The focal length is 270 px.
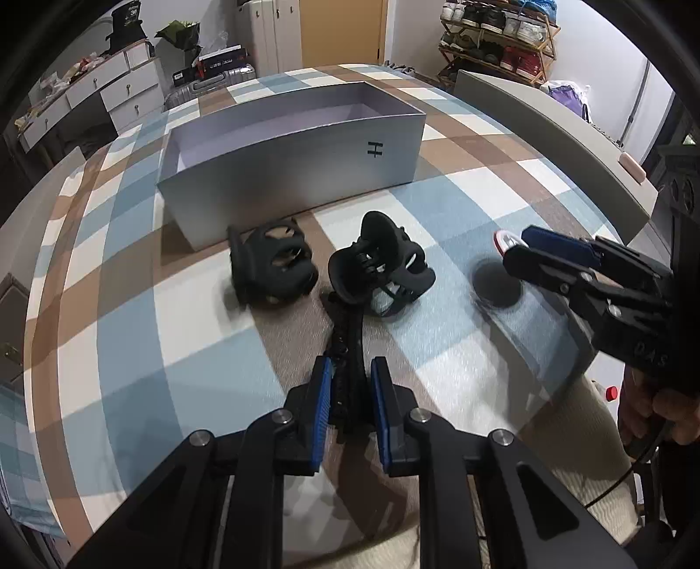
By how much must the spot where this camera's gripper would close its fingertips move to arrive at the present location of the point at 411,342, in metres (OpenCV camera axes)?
(0.033, -0.012, 0.011)

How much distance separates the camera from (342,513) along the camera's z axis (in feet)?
0.318

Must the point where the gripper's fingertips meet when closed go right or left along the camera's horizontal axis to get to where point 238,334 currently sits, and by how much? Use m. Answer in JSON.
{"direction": "left", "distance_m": 0.062}

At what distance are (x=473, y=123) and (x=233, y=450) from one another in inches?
16.90

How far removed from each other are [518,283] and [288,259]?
0.153 m

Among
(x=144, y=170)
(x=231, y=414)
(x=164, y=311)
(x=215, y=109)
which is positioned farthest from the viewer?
(x=215, y=109)

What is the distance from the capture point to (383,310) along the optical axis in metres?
0.147

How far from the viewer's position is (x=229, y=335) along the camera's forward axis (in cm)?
14.0

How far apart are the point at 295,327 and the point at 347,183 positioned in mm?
109

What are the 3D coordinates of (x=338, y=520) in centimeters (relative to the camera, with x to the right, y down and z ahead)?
(-0.6, 10.4, 9.5)

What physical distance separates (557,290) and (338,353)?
0.114 meters

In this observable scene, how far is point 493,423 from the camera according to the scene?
118 millimetres

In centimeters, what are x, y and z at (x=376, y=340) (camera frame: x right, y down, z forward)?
(1.4, 2.2, 14.1)

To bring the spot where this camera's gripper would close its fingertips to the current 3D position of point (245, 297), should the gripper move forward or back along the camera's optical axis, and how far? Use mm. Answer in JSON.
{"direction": "forward", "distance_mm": 19}

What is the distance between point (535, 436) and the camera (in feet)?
0.368

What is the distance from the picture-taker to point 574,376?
128 mm

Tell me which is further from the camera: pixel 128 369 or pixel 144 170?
pixel 144 170

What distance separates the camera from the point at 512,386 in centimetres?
12.8

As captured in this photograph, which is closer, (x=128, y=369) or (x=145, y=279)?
(x=128, y=369)

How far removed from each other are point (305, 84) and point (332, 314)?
1.471ft

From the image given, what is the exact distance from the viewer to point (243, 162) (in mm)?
131

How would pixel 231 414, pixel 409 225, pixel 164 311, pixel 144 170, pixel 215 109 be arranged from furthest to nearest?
pixel 215 109 → pixel 144 170 → pixel 409 225 → pixel 164 311 → pixel 231 414

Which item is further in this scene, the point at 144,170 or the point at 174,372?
the point at 144,170

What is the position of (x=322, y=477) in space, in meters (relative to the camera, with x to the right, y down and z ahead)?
(-0.013, 0.083, 0.106)

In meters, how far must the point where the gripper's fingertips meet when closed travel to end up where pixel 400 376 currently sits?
0.026

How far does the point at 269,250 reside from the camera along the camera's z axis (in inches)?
5.10

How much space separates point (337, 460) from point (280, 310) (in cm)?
8.6
